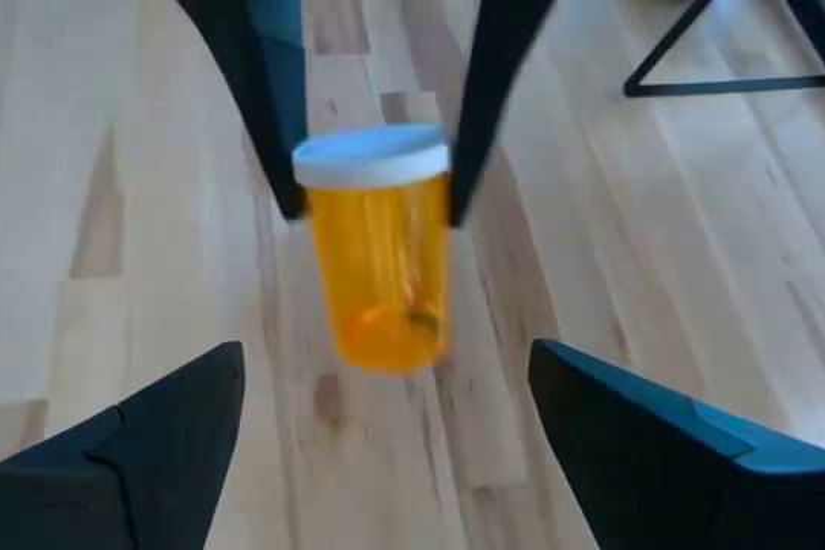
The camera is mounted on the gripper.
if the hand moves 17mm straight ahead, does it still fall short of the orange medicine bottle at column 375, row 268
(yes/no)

Yes

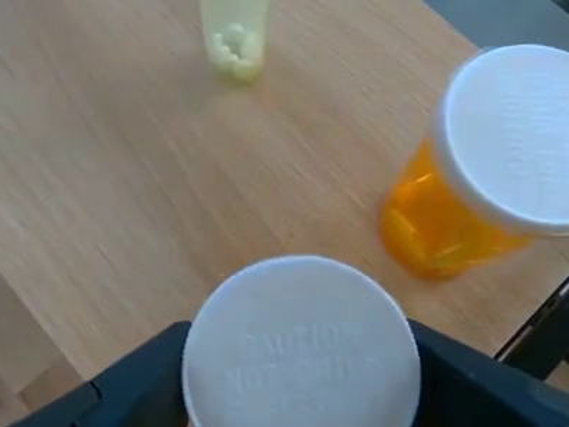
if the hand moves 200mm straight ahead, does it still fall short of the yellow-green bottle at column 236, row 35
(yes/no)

No

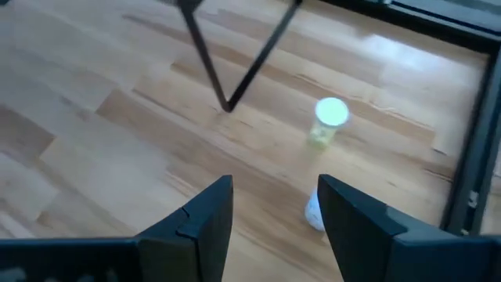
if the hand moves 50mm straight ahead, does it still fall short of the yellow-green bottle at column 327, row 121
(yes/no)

Yes

